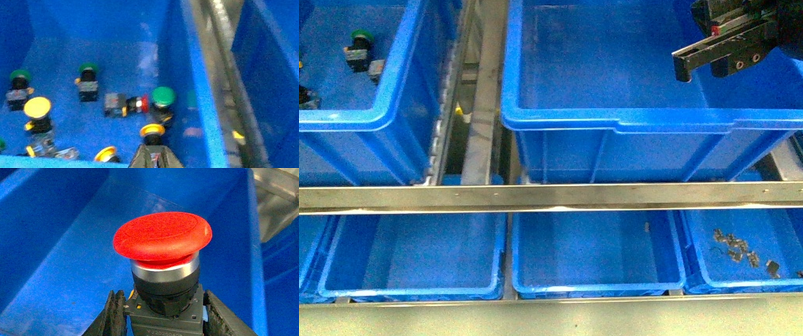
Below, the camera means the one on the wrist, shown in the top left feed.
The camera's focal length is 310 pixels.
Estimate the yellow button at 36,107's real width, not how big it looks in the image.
About 4.6 centimeters

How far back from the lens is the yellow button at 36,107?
About 51.6 centimeters

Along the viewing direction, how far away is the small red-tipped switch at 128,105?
About 56.7 centimeters

